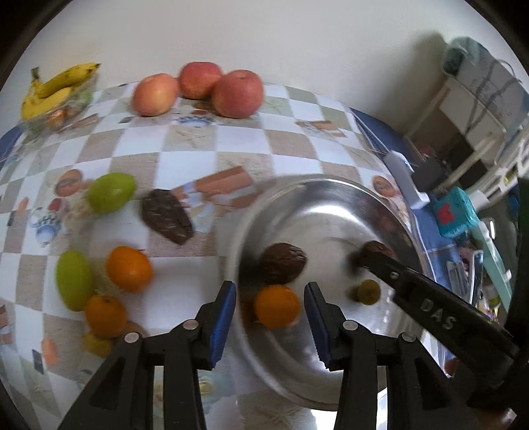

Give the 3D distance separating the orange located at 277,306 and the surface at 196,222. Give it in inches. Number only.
4.1
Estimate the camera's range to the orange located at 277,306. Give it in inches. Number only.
5.5
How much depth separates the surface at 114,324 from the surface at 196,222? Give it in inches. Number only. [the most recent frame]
3.0
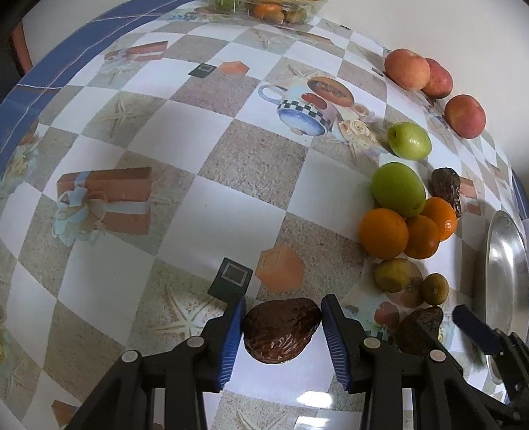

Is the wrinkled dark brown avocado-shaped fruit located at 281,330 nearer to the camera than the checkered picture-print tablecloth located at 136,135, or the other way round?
wrinkled dark brown avocado-shaped fruit
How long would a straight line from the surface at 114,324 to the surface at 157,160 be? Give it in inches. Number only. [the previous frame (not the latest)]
6.7
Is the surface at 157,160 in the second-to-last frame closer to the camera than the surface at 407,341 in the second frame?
no
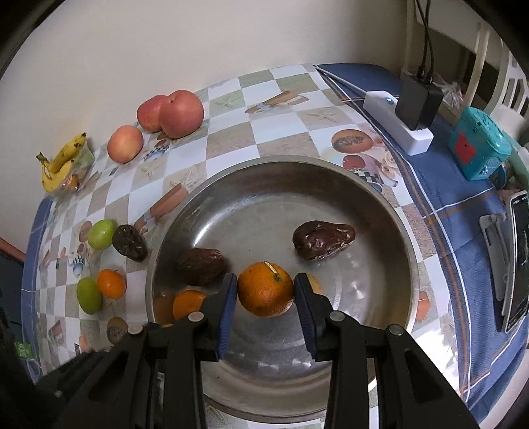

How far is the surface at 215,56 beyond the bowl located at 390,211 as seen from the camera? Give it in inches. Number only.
5.7
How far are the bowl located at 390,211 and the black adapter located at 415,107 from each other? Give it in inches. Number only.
5.7
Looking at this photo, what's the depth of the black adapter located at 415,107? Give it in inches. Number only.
6.1
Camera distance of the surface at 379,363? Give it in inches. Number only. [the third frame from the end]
2.4
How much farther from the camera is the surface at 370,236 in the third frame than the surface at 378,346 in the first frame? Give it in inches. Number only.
3.9
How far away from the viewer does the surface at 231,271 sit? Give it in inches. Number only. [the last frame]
7.3
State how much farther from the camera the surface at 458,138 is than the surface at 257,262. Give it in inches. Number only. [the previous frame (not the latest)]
4.5
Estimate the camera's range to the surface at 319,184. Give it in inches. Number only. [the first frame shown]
8.1
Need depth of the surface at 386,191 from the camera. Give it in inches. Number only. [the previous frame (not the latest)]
5.7
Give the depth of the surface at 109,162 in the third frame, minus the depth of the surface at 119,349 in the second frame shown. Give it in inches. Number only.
9.1
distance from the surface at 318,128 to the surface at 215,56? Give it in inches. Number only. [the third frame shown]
11.2
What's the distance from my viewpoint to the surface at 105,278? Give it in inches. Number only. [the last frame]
6.8
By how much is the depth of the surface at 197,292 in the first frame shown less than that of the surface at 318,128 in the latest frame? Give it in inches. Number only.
2.7
